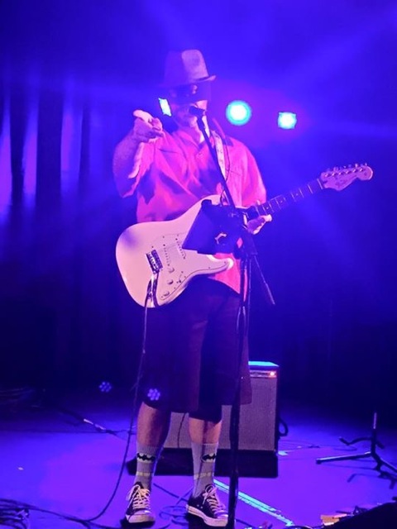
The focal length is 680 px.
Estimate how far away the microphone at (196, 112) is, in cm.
235.9
